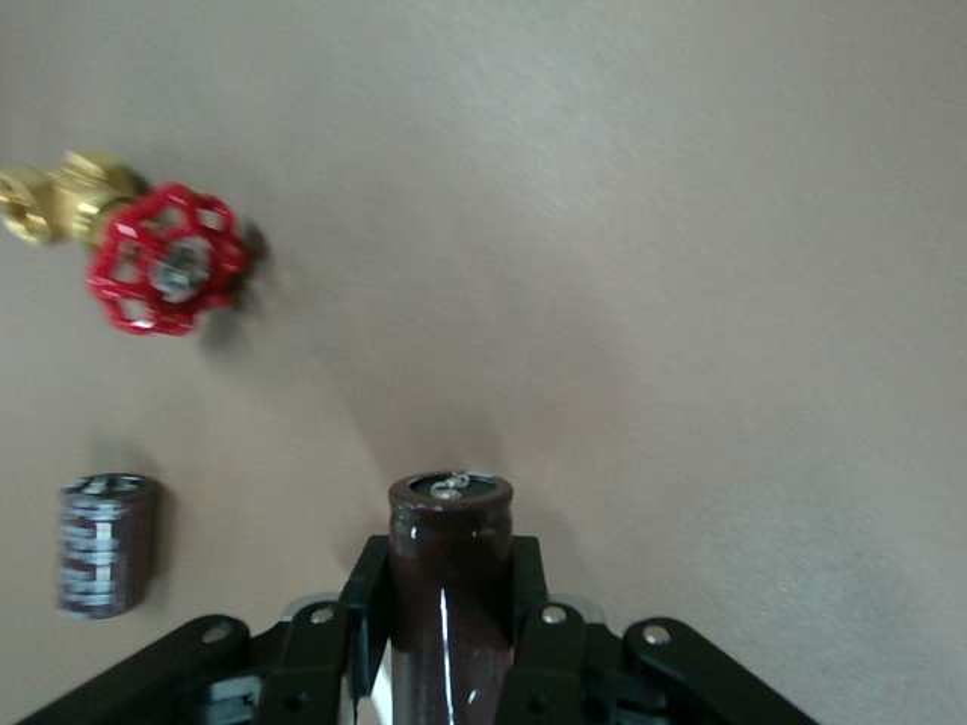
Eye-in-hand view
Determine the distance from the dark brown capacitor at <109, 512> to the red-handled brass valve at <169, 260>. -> About 9.8 cm, straight-line.
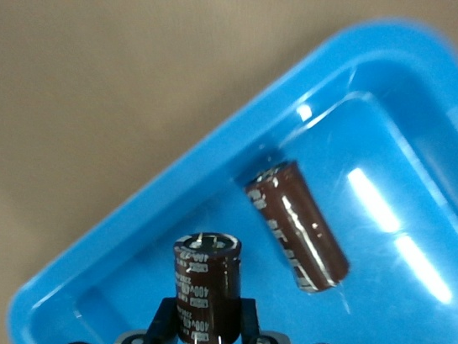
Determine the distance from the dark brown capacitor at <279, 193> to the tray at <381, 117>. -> About 6.6 cm, straight-line.
